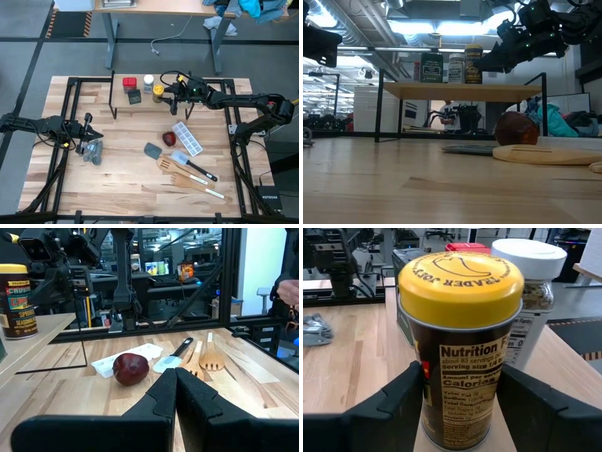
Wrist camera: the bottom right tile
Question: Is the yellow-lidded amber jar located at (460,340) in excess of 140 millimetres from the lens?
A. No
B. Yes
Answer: A

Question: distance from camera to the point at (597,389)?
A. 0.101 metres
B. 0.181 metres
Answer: B

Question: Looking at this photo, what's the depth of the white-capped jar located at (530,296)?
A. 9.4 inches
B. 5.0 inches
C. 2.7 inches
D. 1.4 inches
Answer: B

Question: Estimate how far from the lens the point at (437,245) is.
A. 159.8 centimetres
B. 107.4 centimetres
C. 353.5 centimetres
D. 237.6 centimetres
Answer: C

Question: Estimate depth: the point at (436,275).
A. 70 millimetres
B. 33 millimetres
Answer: A

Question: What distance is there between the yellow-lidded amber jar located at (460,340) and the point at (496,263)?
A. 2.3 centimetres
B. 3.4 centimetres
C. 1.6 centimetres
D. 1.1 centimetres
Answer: B

